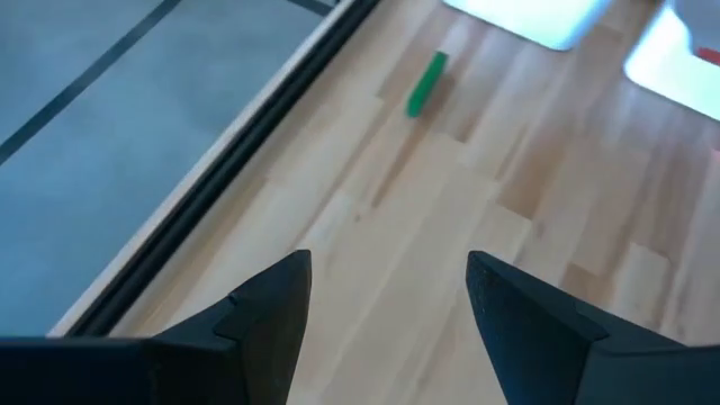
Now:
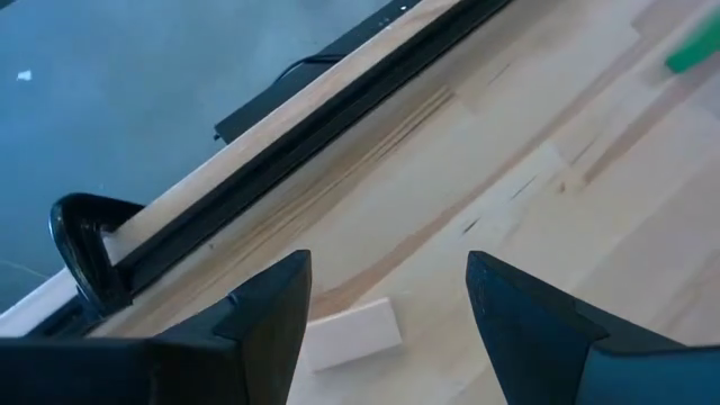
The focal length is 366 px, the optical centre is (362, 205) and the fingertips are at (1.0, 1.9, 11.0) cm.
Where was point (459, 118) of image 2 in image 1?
[273, 194]
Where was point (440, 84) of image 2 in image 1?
[253, 175]
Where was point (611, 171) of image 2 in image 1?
[389, 195]
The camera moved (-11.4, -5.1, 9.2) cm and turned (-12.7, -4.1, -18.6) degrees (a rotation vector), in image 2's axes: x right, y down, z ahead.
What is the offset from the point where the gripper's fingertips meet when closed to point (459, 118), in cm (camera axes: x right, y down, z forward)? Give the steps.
Match in image 1: (273, 194)
Lens distortion: small
With the camera's turn undone = (273, 194) rotated by (12.7, 4.1, 18.6) degrees = (319, 88)
Disparity in x = 319 − 459 = -140 px
Pixels from centre = 319 − 362 = -43 px
Depth = (focal length × move right − pixels from centre × move ahead) / disparity = (366 × (-11.4) − (-43) × 9.2) / (-140) = (-4172.4 − (-395.6)) / (-140) = -3776.8 / (-140) = 27.0 cm
Right of the camera = (x − centre x) × depth / focal length = (459 − 362) × 27.0 / 366 = 7.2 cm
Down from the camera = (y − centre y) × depth / focal length = (118 − 205) × 27.0 / 366 = -6.4 cm
From the fingertips = (right, down, depth) − fingertips = (7.2, -6.4, 27.0) − (1.0, 1.9, 11.0) = (6.2, -8.3, 16.0) cm
Between the fingers? no
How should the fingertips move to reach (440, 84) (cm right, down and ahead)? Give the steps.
Match in image 1: (253, 175)
Lens distortion: small
With the camera's turn undone = (253, 175) rotated by (12.7, 4.1, 18.6) degrees = (305, 62)
Disparity in x = 305 − 440 = -135 px
Pixels from centre = 305 − 362 = -57 px
Depth = (focal length × move right − pixels from centre × move ahead) / disparity = (366 × (-11.4) − (-57) × 9.2) / (-135) = (-4172.4 − (-524.4)) / (-135) = -3648 / (-135) = 27.0 cm
Right of the camera = (x − centre x) × depth / focal length = (440 − 362) × 27.0 / 366 = 5.8 cm
Down from the camera = (y − centre y) × depth / focal length = (84 − 205) × 27.0 / 366 = -8.9 cm
From the fingertips = (right, down, depth) − fingertips = (5.8, -8.9, 27.0) − (1.0, 1.9, 11.0) = (4.8, -10.8, 16.0) cm
Between the fingers? no
